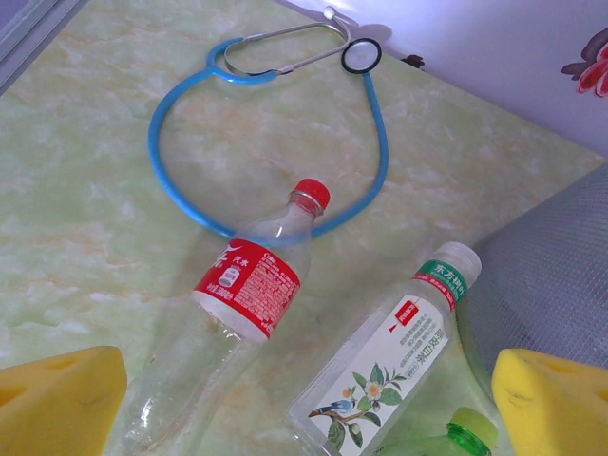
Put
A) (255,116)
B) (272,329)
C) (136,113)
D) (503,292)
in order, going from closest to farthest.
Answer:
(272,329), (503,292), (136,113), (255,116)

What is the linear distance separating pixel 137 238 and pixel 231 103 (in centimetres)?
16.2

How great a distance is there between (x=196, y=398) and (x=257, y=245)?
0.380 ft

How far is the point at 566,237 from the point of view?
0.253m

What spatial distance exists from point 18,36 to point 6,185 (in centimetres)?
16.8

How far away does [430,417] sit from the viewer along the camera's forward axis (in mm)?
301

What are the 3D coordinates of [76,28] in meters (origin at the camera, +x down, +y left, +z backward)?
(-0.187, 0.214, -0.348)

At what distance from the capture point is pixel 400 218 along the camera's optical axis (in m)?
0.369

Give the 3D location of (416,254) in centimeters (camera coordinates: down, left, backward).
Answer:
(2.5, -10.8, -35.8)

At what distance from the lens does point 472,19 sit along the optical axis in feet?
1.368

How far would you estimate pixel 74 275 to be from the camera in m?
0.268

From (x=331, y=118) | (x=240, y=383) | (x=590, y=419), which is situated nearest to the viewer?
(x=590, y=419)

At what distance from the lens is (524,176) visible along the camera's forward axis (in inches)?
17.55

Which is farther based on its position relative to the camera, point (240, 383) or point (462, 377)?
point (462, 377)

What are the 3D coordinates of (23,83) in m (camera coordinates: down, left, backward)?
(-0.122, 0.237, -0.312)

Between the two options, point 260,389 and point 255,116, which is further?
point 255,116

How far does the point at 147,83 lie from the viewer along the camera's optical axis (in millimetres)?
347

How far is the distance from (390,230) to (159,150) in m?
0.224

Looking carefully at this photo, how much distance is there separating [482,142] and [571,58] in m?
0.135

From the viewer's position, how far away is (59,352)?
246 millimetres

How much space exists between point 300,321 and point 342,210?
0.371 ft

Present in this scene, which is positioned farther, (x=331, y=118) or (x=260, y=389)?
(x=331, y=118)

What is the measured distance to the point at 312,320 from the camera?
305 millimetres
